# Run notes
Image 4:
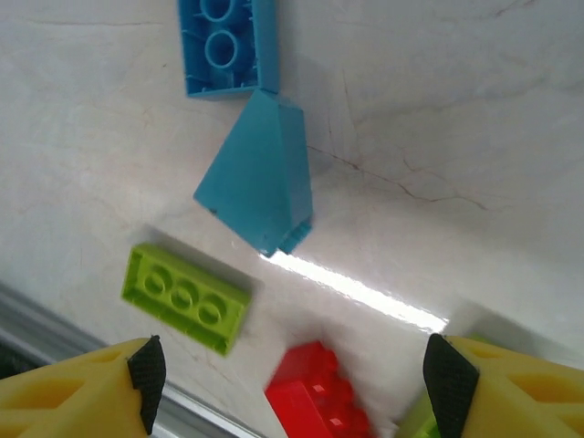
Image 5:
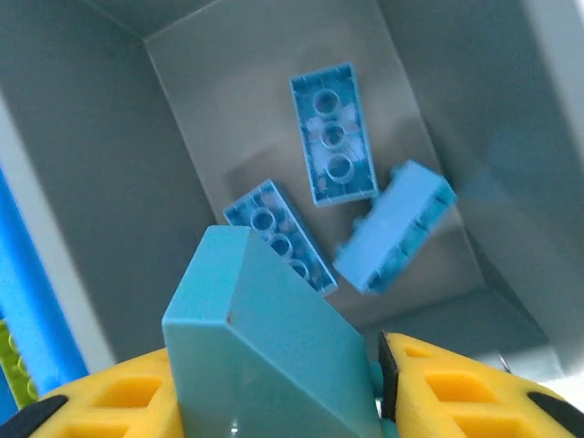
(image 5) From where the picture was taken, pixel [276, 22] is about 0.196m away.
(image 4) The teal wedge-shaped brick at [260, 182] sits 0.126m from the camera.
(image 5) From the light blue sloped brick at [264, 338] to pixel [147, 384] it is 0.028m.
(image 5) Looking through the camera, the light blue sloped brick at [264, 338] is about 0.060m away.
